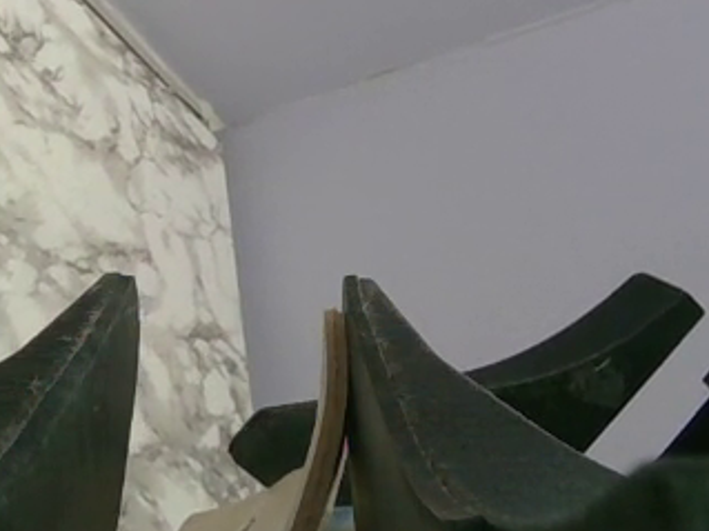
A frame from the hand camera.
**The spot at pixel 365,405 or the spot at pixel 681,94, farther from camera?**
the spot at pixel 681,94

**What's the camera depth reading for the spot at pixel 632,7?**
88.7 centimetres

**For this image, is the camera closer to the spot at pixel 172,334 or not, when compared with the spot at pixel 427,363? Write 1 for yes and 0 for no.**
0

